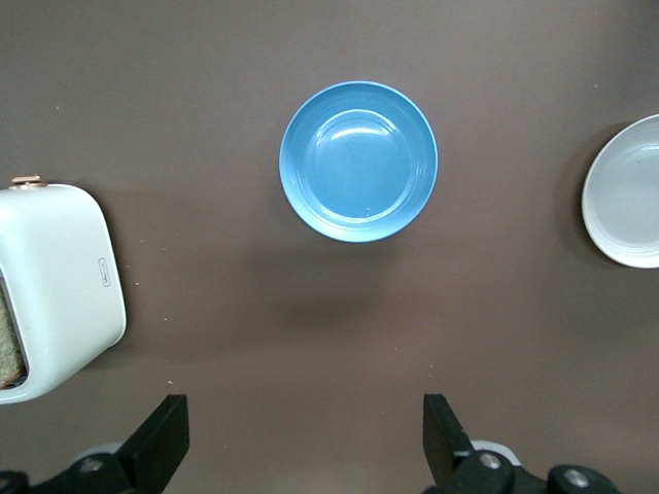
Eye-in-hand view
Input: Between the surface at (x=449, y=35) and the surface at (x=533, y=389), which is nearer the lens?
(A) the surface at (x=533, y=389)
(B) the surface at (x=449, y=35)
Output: B
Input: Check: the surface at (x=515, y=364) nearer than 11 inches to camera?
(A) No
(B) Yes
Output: A
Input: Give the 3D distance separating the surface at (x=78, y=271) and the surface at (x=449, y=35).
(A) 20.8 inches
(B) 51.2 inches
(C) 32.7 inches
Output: A
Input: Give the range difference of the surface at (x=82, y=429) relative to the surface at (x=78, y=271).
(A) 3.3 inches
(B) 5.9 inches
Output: B
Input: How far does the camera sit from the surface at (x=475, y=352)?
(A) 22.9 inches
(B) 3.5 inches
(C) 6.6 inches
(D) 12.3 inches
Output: A
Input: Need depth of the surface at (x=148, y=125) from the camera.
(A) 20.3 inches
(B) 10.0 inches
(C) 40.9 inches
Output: A
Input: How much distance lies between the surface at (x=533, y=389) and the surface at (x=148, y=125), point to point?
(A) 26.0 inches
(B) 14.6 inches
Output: A
